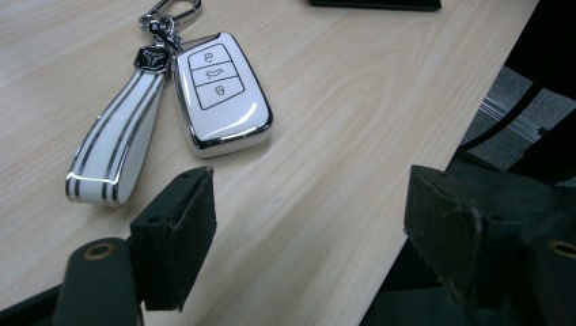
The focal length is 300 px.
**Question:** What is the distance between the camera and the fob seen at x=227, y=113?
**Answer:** 13.3 centimetres.

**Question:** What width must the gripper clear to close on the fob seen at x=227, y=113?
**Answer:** 3.8 centimetres.

